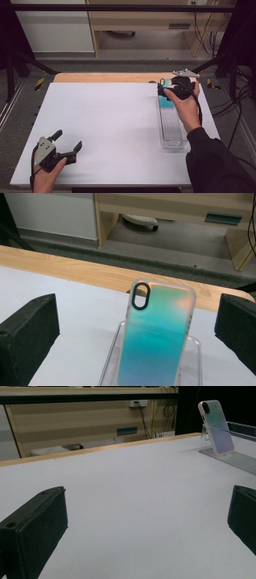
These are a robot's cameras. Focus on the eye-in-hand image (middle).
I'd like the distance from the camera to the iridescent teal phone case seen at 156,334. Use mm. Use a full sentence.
The iridescent teal phone case seen at 156,334 appears at a camera distance of 205 mm.
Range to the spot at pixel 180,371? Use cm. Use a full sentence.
The camera is separated from the spot at pixel 180,371 by 25.2 cm.
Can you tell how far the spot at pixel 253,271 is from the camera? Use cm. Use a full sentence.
The spot at pixel 253,271 has a depth from the camera of 144.8 cm.
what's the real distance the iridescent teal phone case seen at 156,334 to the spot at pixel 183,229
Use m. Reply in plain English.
Straight-line distance, the iridescent teal phone case seen at 156,334 to the spot at pixel 183,229: 1.903 m.
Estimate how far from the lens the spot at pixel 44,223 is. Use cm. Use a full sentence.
Relative to the camera, the spot at pixel 44,223 sits at a depth of 153.2 cm.
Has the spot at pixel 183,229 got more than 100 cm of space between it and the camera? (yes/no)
Yes.
